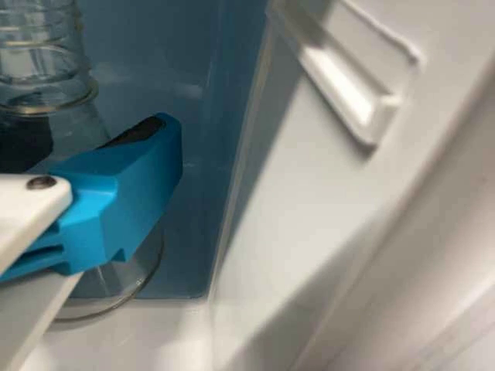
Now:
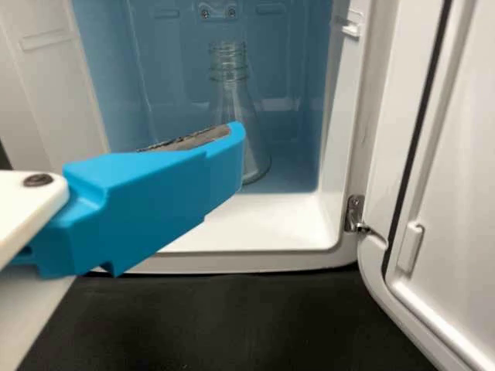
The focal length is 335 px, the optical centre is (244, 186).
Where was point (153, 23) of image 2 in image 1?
out of view
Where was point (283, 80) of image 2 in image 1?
[183, 75]
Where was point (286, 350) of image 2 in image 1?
out of view
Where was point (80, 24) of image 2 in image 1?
out of view
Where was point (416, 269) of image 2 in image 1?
out of view
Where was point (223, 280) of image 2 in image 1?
out of view
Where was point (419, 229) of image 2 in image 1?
out of view
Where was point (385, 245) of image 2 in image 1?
out of view
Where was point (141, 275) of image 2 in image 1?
out of view
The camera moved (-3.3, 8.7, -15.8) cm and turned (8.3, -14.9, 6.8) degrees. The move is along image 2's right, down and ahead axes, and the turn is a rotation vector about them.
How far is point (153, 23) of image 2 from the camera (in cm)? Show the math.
In image 1: out of view, so can't triangulate
Depth by eye ≈ 37.9 cm
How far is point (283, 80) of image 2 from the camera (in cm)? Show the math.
In image 1: (183, 75)
Lens distortion: small
Without the rotation = (183, 75) rotated by (-8.3, 14.9, -6.8) degrees = (262, 131)
Parallax in y = 131 - 80 = 51 px
Pixels from centre = 131 - 186 = -55 px
Depth = (focal length * move down - pixels from centre * move ahead) / parallax = (335 * 8.7 - (-55) * (-15.8)) / 51 = (2914.5 - 869) / 51 = 2045.5 / 51 = 40.1 cm
